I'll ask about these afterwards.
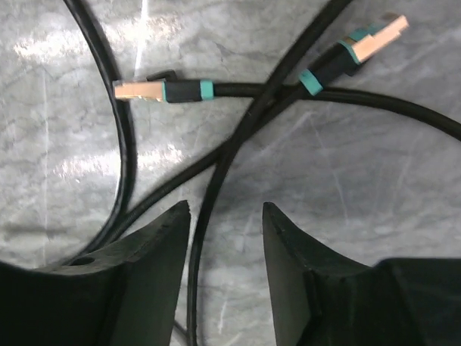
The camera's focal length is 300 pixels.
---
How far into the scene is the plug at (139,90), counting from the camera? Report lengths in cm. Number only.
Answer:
12.9
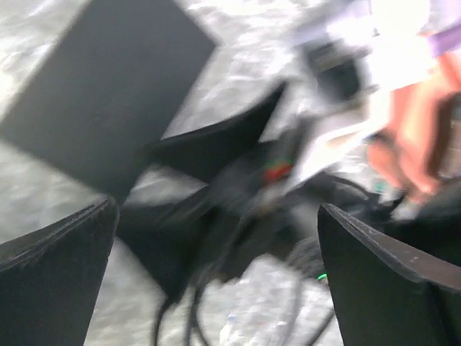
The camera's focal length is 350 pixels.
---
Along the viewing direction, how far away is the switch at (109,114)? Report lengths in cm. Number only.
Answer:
27.6
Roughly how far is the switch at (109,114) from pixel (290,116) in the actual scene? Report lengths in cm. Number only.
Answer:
20.7
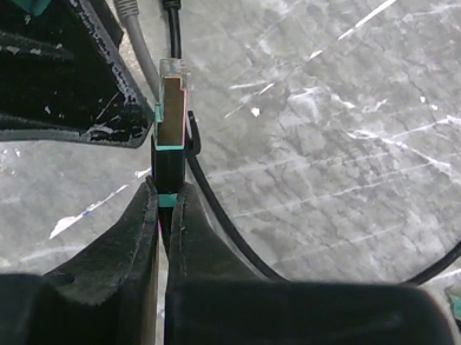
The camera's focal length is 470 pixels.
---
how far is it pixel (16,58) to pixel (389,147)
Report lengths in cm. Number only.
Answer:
27.8
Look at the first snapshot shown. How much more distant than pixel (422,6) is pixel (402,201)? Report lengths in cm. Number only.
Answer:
3.6
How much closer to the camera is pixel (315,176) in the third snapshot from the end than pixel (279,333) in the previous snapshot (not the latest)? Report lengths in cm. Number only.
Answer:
27.4
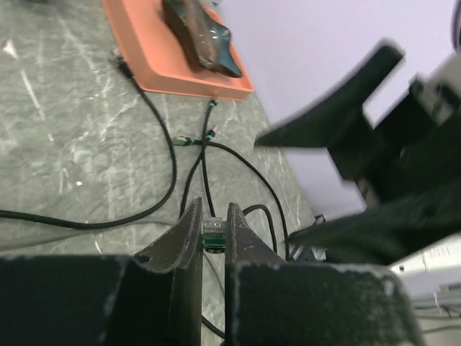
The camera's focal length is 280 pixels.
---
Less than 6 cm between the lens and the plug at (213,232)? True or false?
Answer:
false
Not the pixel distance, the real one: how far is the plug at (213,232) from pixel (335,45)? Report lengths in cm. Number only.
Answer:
76.4
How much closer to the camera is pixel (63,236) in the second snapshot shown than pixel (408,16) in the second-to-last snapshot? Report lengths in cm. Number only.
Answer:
22.3
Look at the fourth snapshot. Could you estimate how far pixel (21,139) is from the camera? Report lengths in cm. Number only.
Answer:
27.5
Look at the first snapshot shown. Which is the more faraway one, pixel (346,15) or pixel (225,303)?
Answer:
pixel (225,303)
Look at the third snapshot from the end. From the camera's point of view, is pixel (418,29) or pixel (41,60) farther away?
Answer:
pixel (418,29)
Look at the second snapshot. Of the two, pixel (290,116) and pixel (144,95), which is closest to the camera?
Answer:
pixel (144,95)
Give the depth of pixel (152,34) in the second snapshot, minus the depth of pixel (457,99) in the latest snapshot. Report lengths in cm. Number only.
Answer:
12.1
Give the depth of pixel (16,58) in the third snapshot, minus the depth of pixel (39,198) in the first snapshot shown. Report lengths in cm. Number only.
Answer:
-6.7
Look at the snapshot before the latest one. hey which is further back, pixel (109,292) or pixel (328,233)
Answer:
pixel (328,233)
